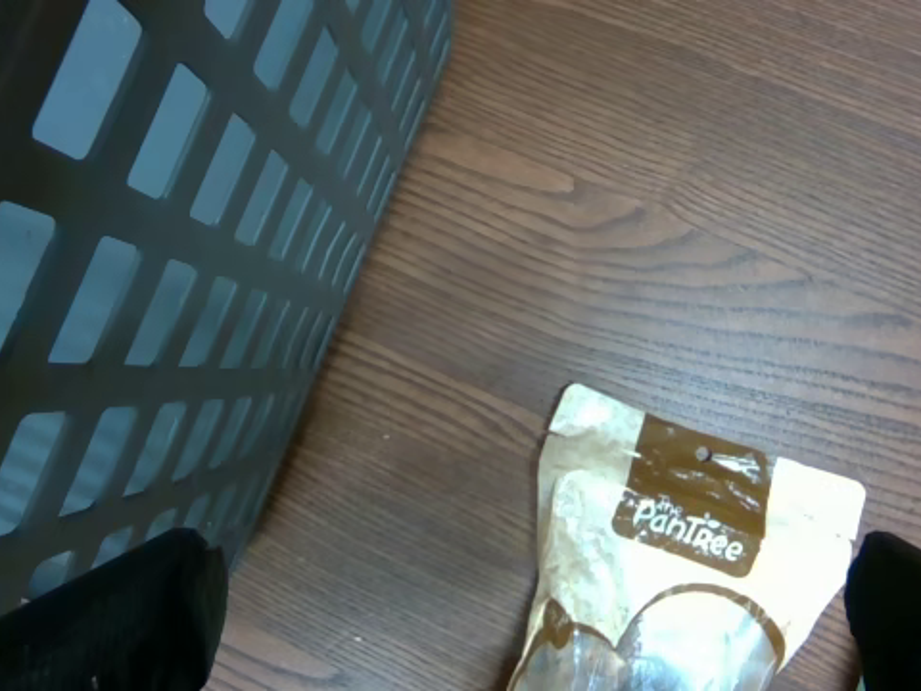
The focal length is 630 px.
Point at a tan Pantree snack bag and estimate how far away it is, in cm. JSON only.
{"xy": [697, 534], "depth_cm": 29.9}
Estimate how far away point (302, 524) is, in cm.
32.7
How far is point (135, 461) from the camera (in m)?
0.173
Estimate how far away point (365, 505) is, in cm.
32.6
